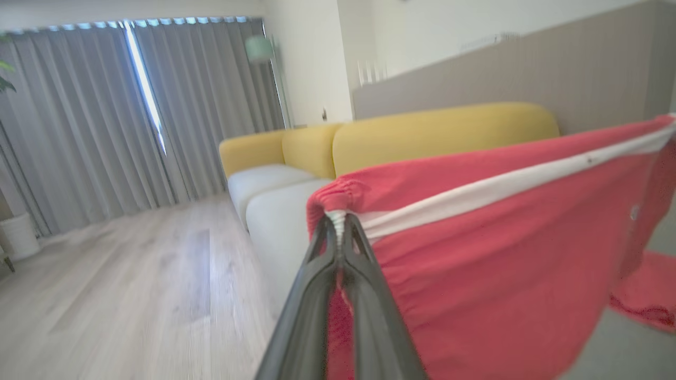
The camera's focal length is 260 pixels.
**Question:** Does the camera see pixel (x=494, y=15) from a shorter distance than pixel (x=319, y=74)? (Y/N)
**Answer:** Y

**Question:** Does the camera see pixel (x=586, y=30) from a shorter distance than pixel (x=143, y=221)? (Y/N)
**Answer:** Y

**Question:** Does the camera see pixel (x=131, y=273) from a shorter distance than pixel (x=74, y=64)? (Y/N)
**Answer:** Y

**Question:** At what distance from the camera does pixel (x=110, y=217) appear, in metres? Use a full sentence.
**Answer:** The range from the camera to pixel (x=110, y=217) is 2.85 metres.

